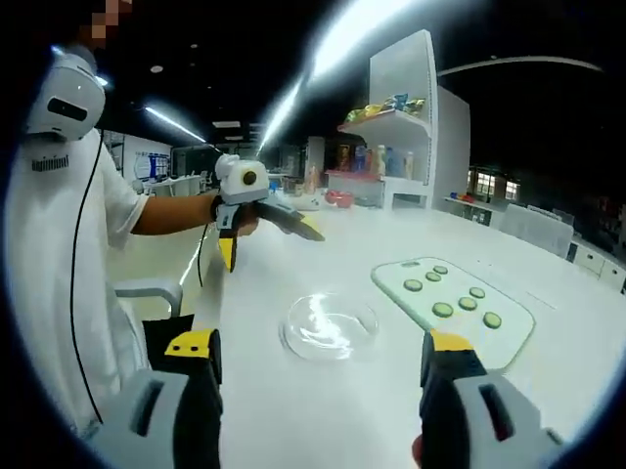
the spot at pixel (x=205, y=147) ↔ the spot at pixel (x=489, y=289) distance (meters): 7.67
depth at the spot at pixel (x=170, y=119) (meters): 3.93
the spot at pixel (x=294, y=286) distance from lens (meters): 0.31
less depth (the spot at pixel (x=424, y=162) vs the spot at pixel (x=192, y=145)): spot at pixel (x=424, y=162)
